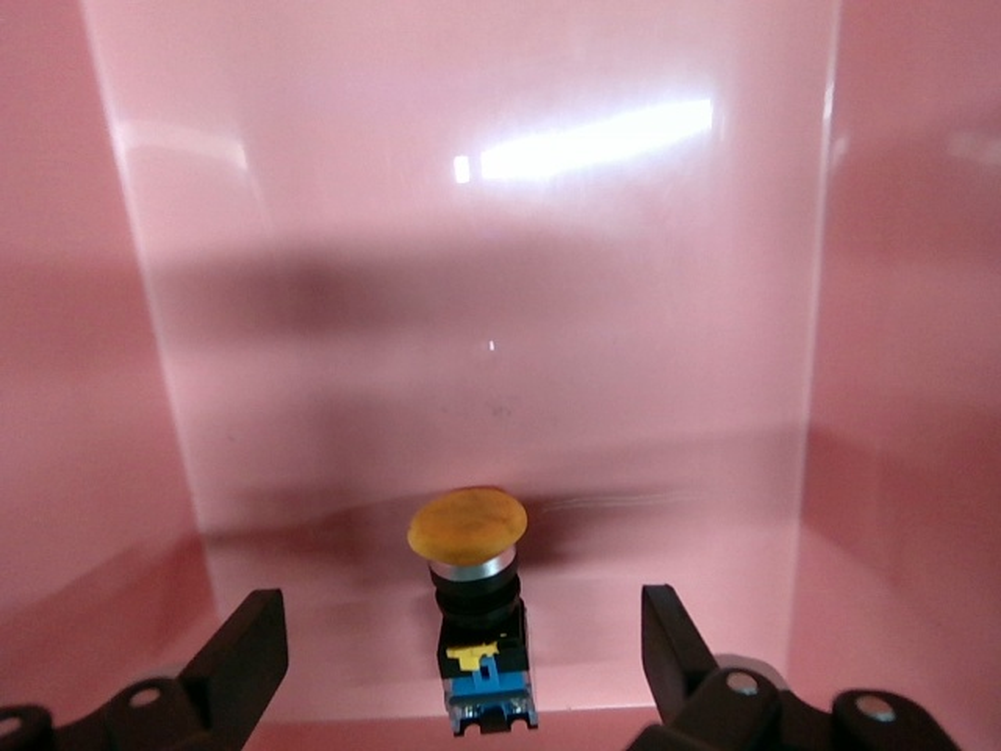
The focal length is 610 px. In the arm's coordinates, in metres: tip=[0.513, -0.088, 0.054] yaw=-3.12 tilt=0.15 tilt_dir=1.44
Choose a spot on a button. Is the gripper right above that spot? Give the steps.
Button: at (470, 603)
Where the gripper would land: (471, 544)
Offset right in the image ≈ -0.001 m
Offset up in the image ≈ -0.019 m
Image right, in the arm's axes = (cos(yaw), sin(yaw)) = (cos(-3.12), sin(-3.12)) = (-1.000, -0.022)
Image up, in the arm's axes = (-sin(yaw), cos(yaw)) = (0.022, -1.000)
Move = offset right * image right + offset up * image up = -0.001 * (-1.000, -0.022) + (-0.019) * (0.022, -1.000) = (0.001, 0.019) m
Goal = tip + move = (0.513, -0.088) + (0.001, 0.019) = (0.514, -0.069) m
Length of the move = sqrt(0.001^2 + 0.019^2) = 0.019 m
Lined up (within 0.02 m)? 0.019 < 0.02, so yes
